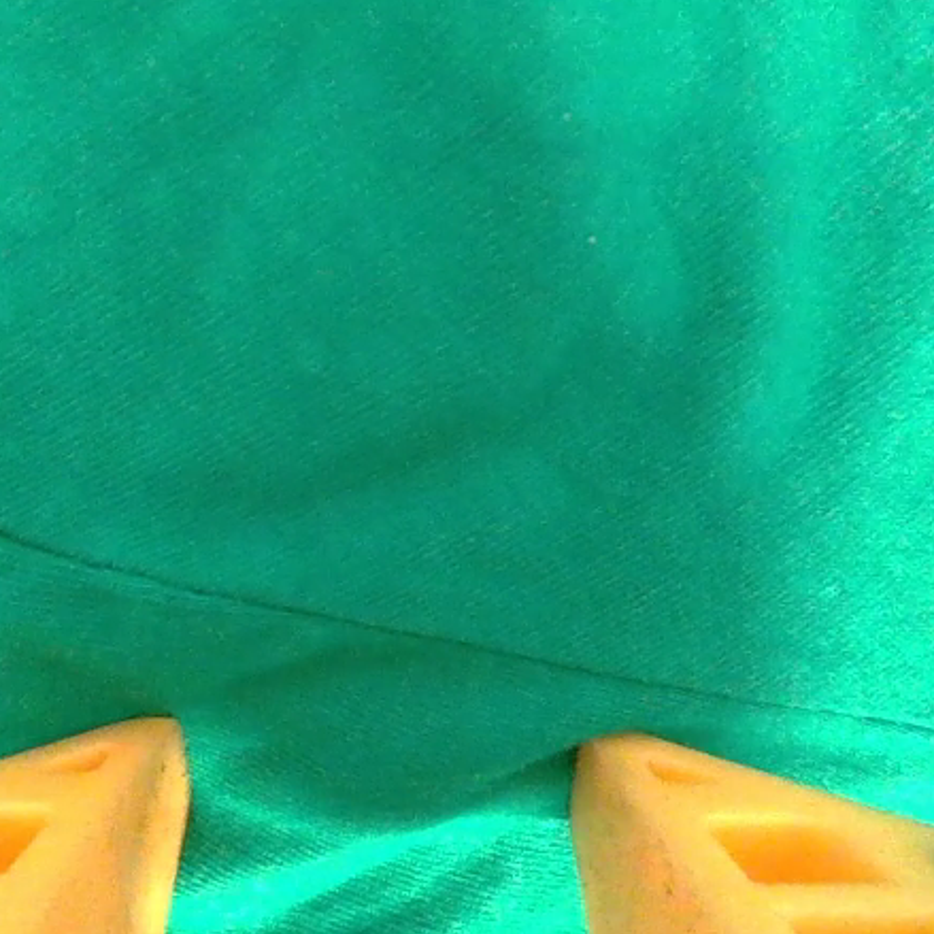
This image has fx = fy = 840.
**How far would the fingers have to move in a straight line to touch the bright green fabric t-shirt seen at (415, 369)? Reply in plain English.**
The straight-line distance between the gripper tips and the bright green fabric t-shirt is 4.5cm.

